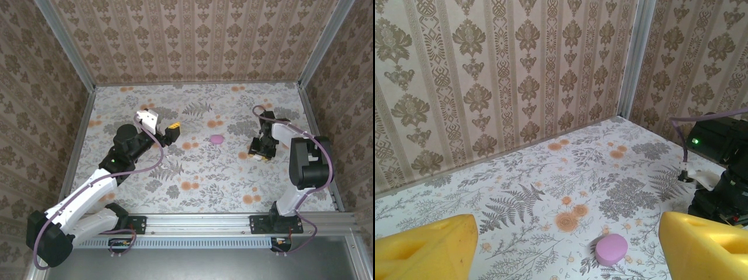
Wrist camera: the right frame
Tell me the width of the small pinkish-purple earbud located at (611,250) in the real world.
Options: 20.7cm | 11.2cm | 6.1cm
6.1cm

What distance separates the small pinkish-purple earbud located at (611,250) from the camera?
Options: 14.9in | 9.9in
14.9in

